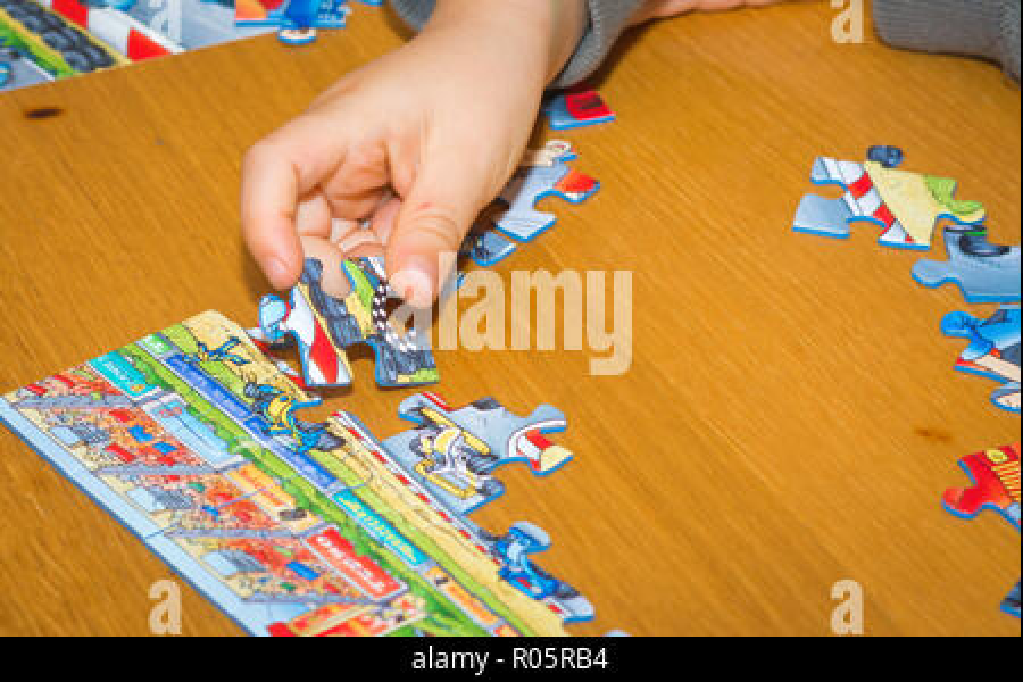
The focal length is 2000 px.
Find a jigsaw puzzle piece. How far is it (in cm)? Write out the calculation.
Pixel: (473, 448)
Edges: (387, 448), (564, 448)
Size in the image = 564 - 387 = 177 px
Real size ≈ 4.2 cm
Depth = focal length × real size / size in the image = 2000 × 4.2 / 177 = 47.5 cm
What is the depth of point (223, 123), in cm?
57.6
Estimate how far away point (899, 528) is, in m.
0.46
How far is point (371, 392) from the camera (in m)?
0.49
